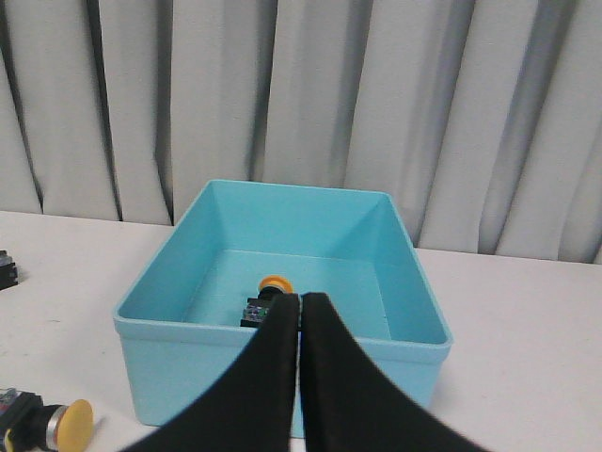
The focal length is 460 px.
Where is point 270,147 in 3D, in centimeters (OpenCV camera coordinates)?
(-3.7, -9.0, 61.6)

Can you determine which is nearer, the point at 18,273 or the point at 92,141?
the point at 18,273

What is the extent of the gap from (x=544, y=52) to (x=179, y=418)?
63.6 centimetres

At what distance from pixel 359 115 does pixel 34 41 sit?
40.4 centimetres

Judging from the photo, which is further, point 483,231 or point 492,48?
point 483,231

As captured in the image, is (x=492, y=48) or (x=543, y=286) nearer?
(x=492, y=48)

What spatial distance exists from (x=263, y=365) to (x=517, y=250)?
675 millimetres

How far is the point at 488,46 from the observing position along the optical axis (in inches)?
21.32

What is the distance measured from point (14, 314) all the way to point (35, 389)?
12.0cm

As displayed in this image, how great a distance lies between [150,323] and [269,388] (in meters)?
0.265

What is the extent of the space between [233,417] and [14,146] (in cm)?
69.1

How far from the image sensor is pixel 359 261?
24.45 inches

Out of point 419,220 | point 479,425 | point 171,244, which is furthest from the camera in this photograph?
point 419,220

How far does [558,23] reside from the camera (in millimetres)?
552

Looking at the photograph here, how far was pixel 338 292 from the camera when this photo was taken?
1.802 feet

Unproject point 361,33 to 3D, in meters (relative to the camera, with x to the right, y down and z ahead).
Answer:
(0.078, -0.222, 0.570)

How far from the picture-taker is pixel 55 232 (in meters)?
0.640

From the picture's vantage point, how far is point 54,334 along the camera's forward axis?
1.477ft

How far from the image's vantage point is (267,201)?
1.938 feet

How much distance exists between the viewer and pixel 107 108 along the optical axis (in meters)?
0.628

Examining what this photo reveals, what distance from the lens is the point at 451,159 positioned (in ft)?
1.995

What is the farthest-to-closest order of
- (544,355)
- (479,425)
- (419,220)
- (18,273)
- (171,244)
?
1. (419,220)
2. (18,273)
3. (544,355)
4. (171,244)
5. (479,425)

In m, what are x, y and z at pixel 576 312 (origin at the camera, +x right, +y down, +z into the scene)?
(0.333, 0.116, 0.561)
